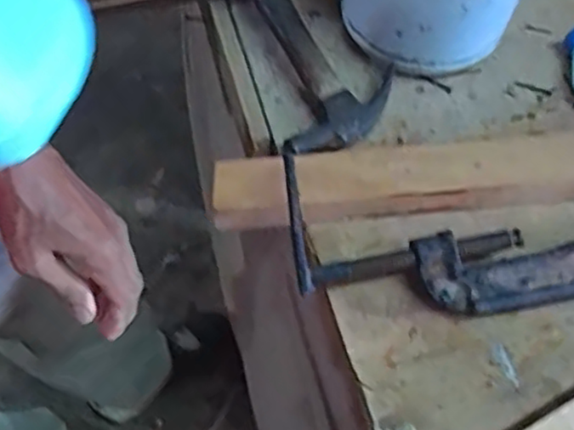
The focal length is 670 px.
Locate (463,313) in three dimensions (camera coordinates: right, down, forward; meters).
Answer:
(0.136, 0.075, 0.530)

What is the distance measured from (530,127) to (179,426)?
3.035 feet

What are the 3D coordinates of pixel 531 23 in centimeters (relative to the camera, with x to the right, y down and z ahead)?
(25.5, -20.0, 69.4)

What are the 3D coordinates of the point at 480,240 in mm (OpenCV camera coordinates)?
(155, 20, 548)

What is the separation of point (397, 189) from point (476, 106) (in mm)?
155

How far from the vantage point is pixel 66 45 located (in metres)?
0.22

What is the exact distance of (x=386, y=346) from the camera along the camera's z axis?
533 millimetres

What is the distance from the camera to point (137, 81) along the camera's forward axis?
1593 millimetres

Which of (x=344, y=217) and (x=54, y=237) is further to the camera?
(x=344, y=217)

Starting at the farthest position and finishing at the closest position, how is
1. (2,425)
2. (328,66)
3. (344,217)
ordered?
(2,425) → (328,66) → (344,217)

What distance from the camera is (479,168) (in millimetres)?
546

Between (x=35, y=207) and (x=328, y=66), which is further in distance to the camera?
(x=328, y=66)

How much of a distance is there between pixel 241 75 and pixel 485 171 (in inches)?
9.90

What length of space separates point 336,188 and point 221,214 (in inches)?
3.74

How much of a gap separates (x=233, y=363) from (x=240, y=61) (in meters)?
0.85

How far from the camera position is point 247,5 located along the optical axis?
69.2 cm

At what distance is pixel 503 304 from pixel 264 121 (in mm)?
265

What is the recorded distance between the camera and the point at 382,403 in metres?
0.52

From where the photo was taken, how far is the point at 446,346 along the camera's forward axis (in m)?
0.54

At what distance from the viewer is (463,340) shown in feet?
1.77

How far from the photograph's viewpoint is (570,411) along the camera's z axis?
46.5 cm

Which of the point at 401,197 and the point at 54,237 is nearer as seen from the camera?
the point at 54,237

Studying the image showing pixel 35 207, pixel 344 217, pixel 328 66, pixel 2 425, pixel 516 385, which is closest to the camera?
pixel 35 207
